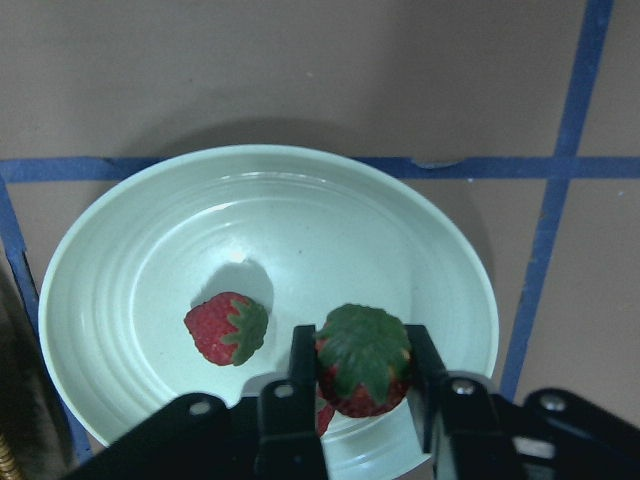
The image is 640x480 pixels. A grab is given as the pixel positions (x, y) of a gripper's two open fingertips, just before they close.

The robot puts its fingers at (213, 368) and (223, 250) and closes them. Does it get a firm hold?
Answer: Yes

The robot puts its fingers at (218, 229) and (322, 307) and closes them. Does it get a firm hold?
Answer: No

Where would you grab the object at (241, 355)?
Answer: [[173, 285], [281, 349]]

